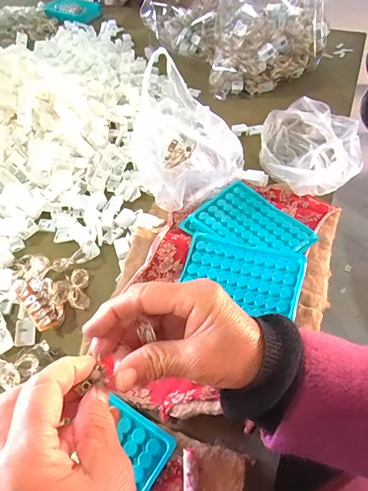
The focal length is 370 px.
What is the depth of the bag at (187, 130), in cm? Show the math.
Edges: (148, 61), (241, 177)
Real span ≈ 19.4 cm
Span in the image = √((241 − 148)² + (177 − 61)²) = 149 px
Distance = focal length × real span ÷ span in the image = 370 × 19.4 ÷ 149 = 48.2 cm
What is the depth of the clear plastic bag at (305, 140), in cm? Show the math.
Edges: (259, 153), (362, 153)
Real span ≈ 15.2 cm
Span in the image = 362 − 259 = 103 px
Distance = focal length × real span ÷ span in the image = 370 × 15.2 ÷ 103 = 54.6 cm
